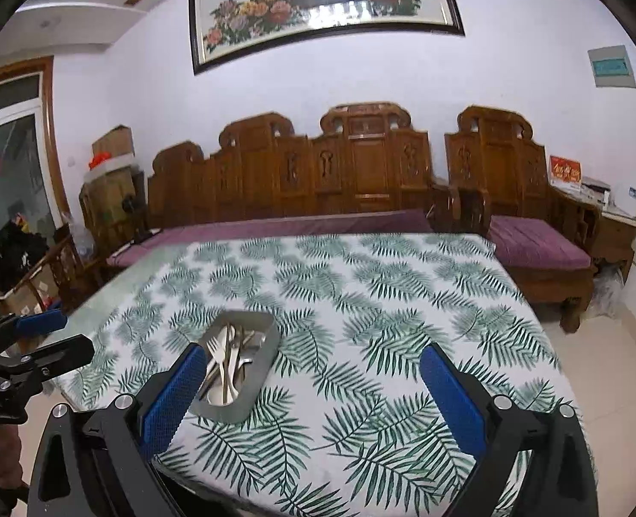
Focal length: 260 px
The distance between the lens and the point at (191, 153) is 168.9 centimetres.
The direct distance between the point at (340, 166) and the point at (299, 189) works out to 28.2 centimetres.
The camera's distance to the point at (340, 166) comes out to 147.7 centimetres.
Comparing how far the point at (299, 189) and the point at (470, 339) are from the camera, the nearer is the point at (470, 339).
